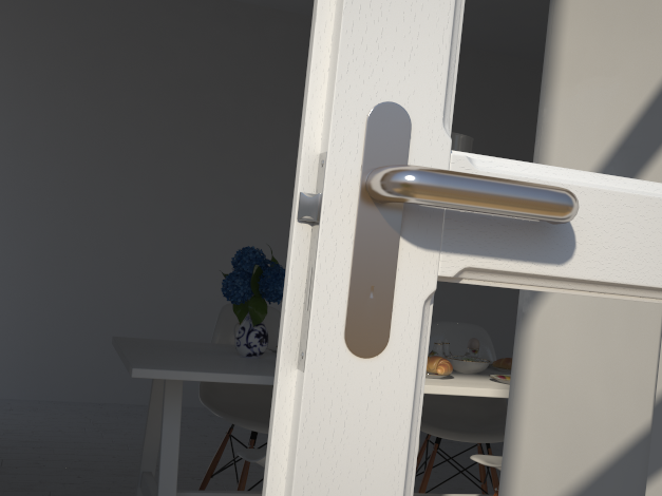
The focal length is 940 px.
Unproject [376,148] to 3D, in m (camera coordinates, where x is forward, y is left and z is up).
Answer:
(0.79, -0.04, 0.08)

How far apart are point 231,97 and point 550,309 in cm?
456

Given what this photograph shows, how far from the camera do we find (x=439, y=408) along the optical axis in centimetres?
382

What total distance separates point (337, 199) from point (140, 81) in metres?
5.27

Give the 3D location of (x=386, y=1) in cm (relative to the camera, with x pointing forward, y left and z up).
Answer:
(80, -5, 21)

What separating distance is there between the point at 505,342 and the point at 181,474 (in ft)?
10.1

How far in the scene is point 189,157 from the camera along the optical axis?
5921mm

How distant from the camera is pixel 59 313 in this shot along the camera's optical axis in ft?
18.8

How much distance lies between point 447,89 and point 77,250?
518 centimetres

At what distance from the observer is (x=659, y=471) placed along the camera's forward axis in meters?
1.27

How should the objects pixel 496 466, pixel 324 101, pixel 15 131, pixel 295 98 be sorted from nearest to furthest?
pixel 324 101, pixel 496 466, pixel 15 131, pixel 295 98

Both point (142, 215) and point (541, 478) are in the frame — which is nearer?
point (541, 478)

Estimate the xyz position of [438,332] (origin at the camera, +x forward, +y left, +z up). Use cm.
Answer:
(390, -45, -36)

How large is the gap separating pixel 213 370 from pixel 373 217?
190 centimetres

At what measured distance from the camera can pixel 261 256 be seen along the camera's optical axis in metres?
3.00

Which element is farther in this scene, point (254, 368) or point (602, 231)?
point (254, 368)

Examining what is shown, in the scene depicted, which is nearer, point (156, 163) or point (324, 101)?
point (324, 101)

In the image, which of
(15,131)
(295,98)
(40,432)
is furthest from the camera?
(295,98)

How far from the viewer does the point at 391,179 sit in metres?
0.75

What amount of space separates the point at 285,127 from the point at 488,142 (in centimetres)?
145

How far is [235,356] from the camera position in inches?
120

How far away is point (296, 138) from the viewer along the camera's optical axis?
20.0 feet

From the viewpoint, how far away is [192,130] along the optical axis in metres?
5.92
